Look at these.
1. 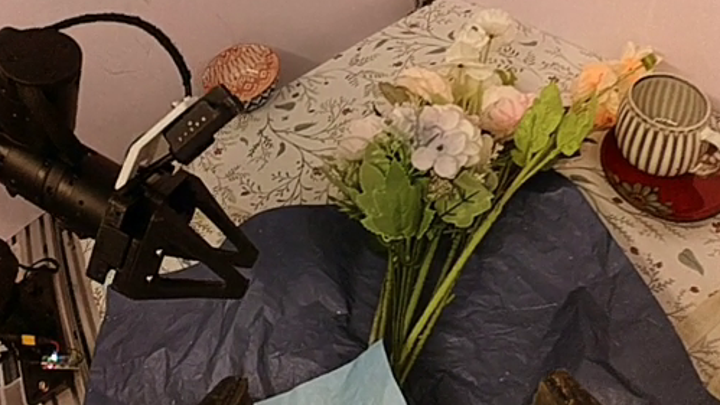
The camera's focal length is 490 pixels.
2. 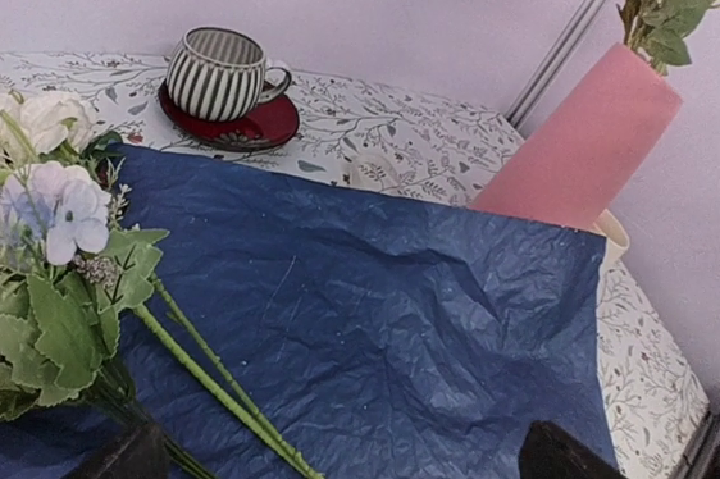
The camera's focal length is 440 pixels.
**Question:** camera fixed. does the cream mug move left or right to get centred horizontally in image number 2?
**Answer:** right

